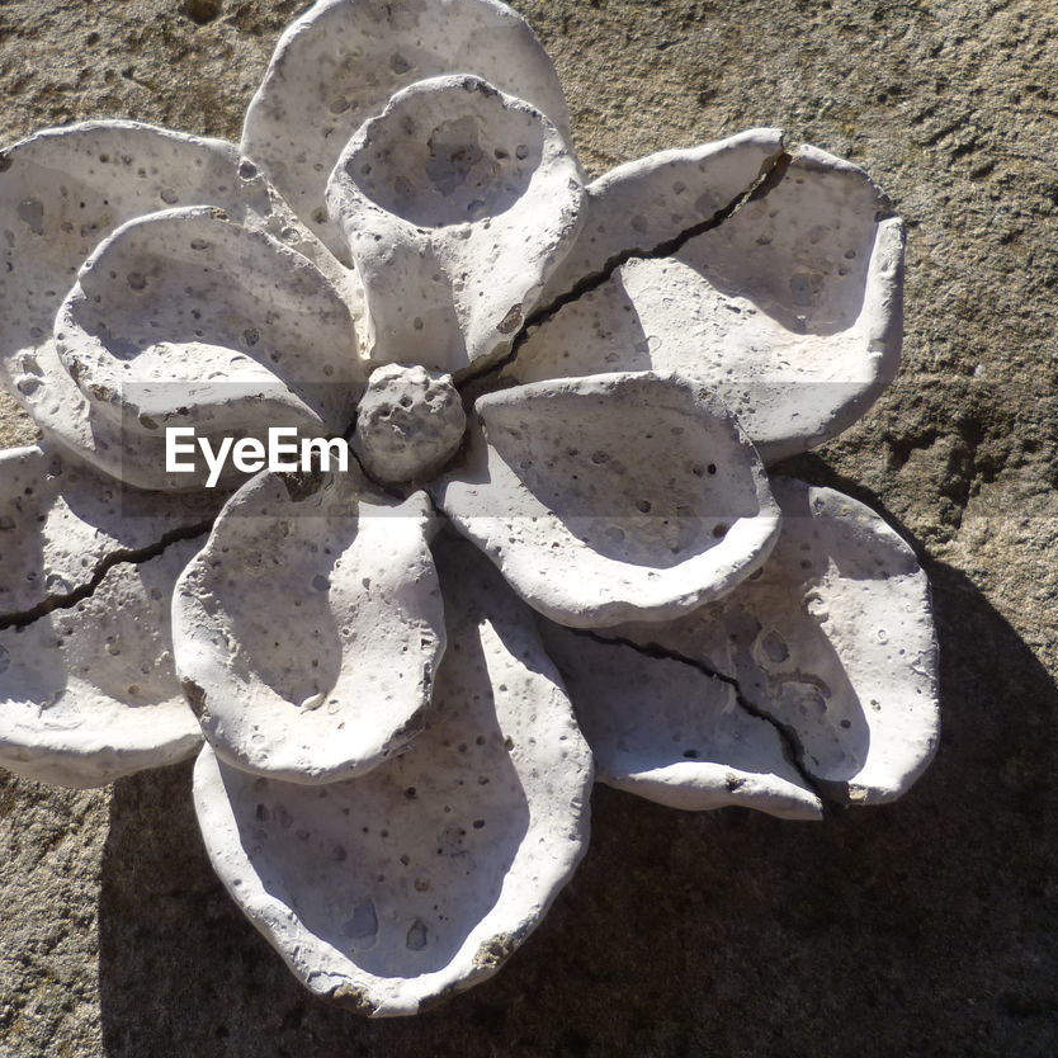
Operator: Give the depth of the flower petal at pixel (x=419, y=826) relative to the camera.
Robot: 42.3 cm.
Operator: what is distance of the clay flower sculpture at pixel (x=450, y=508) to the camera
Robot: 44.3 cm.
Operator: Given the spot at pixel (x=127, y=19) and the spot at pixel (x=972, y=757), return the one farther from the camera.
Robot: The spot at pixel (x=127, y=19).
Operator: Depth estimate for the spot at pixel (x=537, y=727), please.
Robot: 42.0 cm.
Operator: Give me the range from the camera to the flower center at pixel (x=407, y=424).
Robot: 44.6 cm.
Operator: The spot at pixel (x=52, y=429) is how far from the camera?
Robot: 45.2 cm.
Operator: What's the as-the-crow-flies distance from the spot at pixel (x=972, y=757) to the flower petal at pixel (x=419, y=826)?
Robot: 14.8 cm.
